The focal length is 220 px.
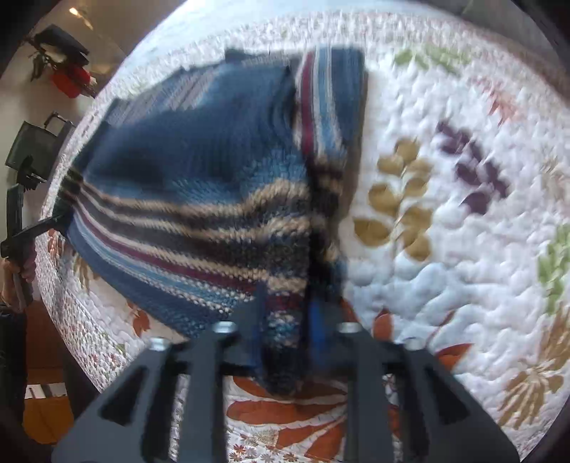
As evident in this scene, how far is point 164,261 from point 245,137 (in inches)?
4.53

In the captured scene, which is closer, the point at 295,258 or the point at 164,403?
the point at 164,403

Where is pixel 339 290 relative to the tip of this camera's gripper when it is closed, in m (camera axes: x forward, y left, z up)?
(0.001, -0.031, 0.002)

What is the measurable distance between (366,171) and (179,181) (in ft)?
0.49

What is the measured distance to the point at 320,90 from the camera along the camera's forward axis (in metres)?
0.14

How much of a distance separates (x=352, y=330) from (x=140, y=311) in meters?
0.21

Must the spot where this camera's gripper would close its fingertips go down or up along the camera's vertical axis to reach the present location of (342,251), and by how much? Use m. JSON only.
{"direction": "up", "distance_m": 0.026}

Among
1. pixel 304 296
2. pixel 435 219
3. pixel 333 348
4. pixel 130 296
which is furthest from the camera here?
pixel 130 296

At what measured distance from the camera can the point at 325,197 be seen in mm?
125

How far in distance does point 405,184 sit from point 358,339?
0.12m

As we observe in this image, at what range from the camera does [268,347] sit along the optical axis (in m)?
0.09

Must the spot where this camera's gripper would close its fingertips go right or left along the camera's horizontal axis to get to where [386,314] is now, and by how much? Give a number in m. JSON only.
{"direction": "right", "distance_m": 0.062}

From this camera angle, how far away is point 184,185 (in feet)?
0.53

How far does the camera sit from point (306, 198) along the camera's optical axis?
0.11 metres

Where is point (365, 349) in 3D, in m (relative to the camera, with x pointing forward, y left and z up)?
(0.062, -0.026, -0.038)

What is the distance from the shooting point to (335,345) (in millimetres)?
70

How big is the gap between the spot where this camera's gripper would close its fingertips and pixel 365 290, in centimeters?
4.9

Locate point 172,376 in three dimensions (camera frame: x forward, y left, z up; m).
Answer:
(0.057, 0.040, -0.049)

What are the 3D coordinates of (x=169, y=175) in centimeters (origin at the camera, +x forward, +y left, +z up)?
(16.7, 10.4, 5.3)

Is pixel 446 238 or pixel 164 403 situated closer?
pixel 164 403

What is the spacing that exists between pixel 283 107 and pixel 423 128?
0.393 feet

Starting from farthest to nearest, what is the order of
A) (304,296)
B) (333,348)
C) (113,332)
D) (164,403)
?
(113,332) > (304,296) > (333,348) > (164,403)

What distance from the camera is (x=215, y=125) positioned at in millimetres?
158

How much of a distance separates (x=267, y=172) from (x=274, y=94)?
0.08 metres

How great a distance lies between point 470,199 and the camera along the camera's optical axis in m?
0.12

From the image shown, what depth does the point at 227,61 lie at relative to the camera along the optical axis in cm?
24.0

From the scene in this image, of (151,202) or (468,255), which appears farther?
(151,202)
